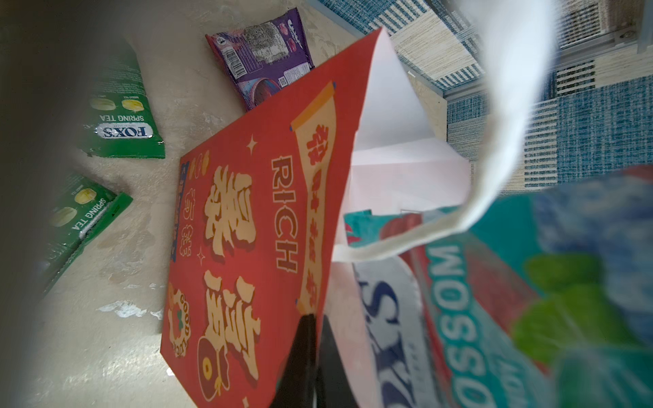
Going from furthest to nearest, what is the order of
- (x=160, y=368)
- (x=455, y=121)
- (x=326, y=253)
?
(x=455, y=121) > (x=160, y=368) > (x=326, y=253)

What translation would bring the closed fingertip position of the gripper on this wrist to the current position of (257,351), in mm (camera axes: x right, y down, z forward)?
(-27, 20, 17)

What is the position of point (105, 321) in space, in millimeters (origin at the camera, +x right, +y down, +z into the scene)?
(-221, 124, 241)

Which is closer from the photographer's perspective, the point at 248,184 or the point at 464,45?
the point at 248,184

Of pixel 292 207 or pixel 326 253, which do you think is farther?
pixel 292 207

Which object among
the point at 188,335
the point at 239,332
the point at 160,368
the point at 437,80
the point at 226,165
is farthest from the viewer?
the point at 437,80

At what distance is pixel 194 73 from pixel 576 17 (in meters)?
0.74

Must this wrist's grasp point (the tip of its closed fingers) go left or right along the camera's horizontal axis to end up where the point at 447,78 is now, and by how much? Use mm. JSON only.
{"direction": "right", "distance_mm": 406}

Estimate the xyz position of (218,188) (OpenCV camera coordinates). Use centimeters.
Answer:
(-7.3, -0.6, 17.5)

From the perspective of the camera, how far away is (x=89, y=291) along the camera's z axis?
0.23 m

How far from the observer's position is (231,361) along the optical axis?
13.2cm

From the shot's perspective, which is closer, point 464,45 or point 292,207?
point 292,207

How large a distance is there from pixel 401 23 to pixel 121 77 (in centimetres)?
52.9

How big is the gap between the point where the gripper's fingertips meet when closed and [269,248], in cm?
4.1

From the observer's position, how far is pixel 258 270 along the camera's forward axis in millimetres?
121

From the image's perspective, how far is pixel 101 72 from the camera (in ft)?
0.72

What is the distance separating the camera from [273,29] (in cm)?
33.3

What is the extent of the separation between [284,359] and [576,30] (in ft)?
2.70

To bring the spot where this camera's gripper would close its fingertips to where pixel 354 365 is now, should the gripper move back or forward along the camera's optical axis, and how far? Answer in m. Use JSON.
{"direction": "forward", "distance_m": 0.022}

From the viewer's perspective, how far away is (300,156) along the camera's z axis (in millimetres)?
104

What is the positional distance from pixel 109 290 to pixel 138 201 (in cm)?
9.3

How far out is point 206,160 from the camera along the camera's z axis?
0.674 feet

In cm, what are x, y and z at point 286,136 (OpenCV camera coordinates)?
(-1.4, -2.9, 11.6)

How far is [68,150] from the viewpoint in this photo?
22.3 cm

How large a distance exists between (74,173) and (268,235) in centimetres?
23.0

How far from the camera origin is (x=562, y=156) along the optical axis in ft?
1.84

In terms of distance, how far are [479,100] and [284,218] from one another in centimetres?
85.1
